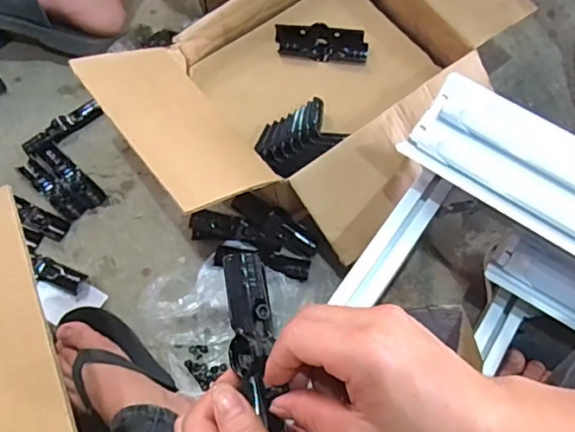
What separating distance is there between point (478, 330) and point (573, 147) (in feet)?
0.819

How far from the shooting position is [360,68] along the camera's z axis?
30.08 inches

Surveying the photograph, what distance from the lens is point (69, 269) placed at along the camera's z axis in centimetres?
75.6

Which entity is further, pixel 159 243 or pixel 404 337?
pixel 159 243

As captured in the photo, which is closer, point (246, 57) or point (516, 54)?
point (246, 57)

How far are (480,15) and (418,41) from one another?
104 mm

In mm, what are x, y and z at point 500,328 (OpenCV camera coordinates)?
(264, 139, 647)

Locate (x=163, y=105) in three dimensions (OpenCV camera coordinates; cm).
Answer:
(-15.3, -13.8, 66.6)

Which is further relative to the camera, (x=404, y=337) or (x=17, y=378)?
(x=17, y=378)

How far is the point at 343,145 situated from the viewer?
64.5cm

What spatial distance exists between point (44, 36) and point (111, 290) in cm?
42.2

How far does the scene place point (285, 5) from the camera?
2.710ft

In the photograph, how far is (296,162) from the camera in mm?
673

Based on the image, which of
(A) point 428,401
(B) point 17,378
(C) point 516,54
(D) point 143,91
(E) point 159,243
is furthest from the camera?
(C) point 516,54

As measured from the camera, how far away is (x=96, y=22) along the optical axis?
2.751 ft

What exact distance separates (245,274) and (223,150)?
0.324 meters

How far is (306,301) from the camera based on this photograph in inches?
26.11

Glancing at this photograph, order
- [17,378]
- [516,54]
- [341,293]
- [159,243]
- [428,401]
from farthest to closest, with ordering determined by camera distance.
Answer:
[516,54] > [159,243] > [341,293] > [17,378] > [428,401]

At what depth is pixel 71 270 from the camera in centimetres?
75.6

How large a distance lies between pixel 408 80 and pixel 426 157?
8.84 inches

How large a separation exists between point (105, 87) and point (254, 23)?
277mm

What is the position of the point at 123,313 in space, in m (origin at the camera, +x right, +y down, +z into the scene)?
(-0.220, 0.131, 0.720)

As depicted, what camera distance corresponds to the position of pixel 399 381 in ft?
0.816
